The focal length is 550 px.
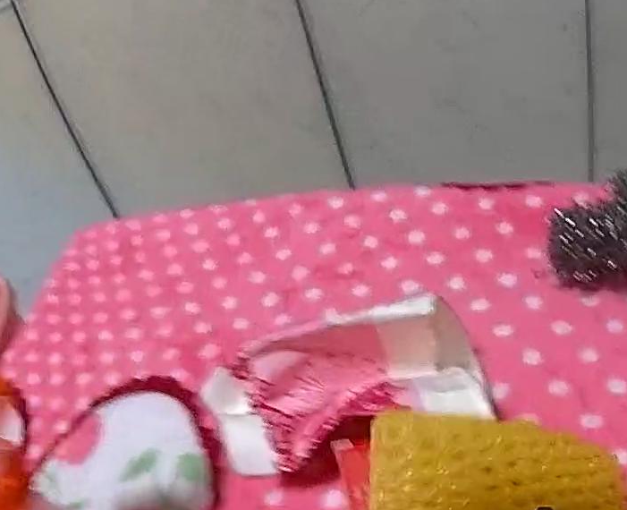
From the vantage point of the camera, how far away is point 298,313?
0.794 feet

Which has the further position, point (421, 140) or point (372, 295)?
point (421, 140)

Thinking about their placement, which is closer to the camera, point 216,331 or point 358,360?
point 358,360

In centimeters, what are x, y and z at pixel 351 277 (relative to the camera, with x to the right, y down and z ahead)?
(1.7, 1.0, 24.8)

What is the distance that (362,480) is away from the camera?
14.3 centimetres

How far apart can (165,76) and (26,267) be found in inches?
18.71

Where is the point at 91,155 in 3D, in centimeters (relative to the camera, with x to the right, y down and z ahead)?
(-36.8, -17.7, 85.1)

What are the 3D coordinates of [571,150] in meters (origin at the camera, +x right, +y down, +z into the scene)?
(0.408, -0.188, 0.830)

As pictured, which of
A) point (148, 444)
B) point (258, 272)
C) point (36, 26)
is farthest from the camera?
point (36, 26)

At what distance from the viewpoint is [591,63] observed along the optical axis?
0.733m

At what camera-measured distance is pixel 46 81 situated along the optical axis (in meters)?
0.770

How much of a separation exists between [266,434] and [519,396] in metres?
0.087

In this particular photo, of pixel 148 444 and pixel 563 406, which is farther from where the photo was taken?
pixel 148 444

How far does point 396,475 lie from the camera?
12.2 centimetres

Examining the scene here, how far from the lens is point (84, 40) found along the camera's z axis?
73.6 cm

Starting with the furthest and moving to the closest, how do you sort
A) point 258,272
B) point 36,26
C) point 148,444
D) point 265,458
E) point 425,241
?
point 36,26, point 258,272, point 425,241, point 148,444, point 265,458

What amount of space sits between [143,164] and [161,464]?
2.408ft

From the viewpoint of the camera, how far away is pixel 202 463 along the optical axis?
0.651ft

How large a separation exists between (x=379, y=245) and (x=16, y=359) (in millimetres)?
222

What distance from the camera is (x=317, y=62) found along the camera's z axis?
2.515 feet

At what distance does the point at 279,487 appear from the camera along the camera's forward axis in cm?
18.0

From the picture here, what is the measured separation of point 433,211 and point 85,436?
0.193 metres

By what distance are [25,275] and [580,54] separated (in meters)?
1.039
